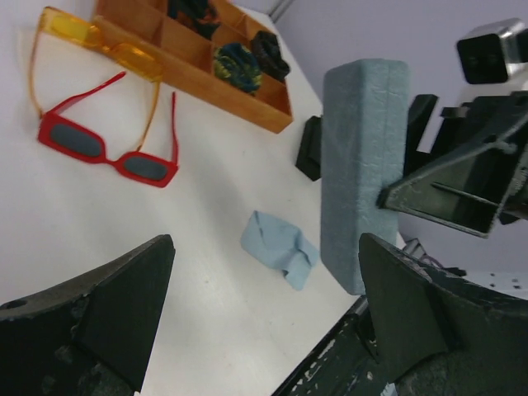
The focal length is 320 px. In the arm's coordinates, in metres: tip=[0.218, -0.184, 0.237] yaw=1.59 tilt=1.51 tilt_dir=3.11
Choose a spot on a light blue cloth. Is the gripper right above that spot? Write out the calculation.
Light blue cloth: pixel (274, 241)
Where the gripper would land: (112, 332)
Offset right in the picture ≈ 0.197 m
Offset up in the picture ≈ 0.157 m
Picture right, in the arm's axes = (cos(yaw), sin(yaw)) = (cos(1.59), sin(1.59)) = (-0.019, 1.000)
Picture up, in the arm's axes = (-sin(yaw), cos(yaw)) = (-1.000, -0.019)
Move = offset right × picture right + offset up × picture up = 0.197 × (-0.019, 1.000) + 0.157 × (-1.000, -0.019) = (-0.161, 0.194) m
Target = tip + move = (0.218, -0.184) + (-0.161, 0.194) = (0.057, 0.010) m
Distance to move = √((-0.161)² + 0.194²) = 0.252 m
Lined up (within 0.02 m)? 0.252 ≥ 0.02, so no
